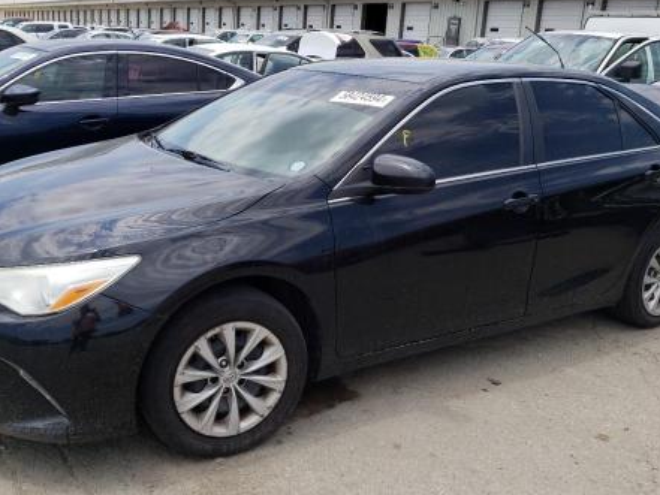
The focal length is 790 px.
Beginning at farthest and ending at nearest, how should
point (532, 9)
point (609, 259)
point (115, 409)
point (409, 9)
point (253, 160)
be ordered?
point (409, 9), point (532, 9), point (609, 259), point (253, 160), point (115, 409)

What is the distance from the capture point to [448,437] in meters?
3.51

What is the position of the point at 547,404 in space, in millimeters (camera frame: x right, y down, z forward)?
(1068, 774, 3894)

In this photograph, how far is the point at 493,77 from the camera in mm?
4040

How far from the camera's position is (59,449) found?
3183 mm

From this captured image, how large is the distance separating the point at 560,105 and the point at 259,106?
1.61m

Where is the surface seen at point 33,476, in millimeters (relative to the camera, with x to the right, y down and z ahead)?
(-1144, 884, 2999)

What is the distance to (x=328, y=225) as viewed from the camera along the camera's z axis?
3.31m

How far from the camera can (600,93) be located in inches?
177

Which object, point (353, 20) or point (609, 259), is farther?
point (353, 20)

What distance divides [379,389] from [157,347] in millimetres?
1377

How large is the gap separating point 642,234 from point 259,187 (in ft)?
8.09

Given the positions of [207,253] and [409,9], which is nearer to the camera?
[207,253]

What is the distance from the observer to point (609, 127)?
4.48 m

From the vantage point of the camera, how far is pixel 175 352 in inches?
116

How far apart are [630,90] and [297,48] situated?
48.7 feet

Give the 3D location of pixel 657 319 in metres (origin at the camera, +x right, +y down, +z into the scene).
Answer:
(2.04, 0.45, 4.95)

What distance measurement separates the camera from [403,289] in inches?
141

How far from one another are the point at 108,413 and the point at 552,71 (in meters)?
2.95

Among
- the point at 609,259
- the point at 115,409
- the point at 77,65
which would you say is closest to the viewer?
the point at 115,409

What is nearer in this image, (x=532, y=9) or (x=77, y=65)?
(x=77, y=65)

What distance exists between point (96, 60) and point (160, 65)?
1.86 feet

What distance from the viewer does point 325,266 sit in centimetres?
330
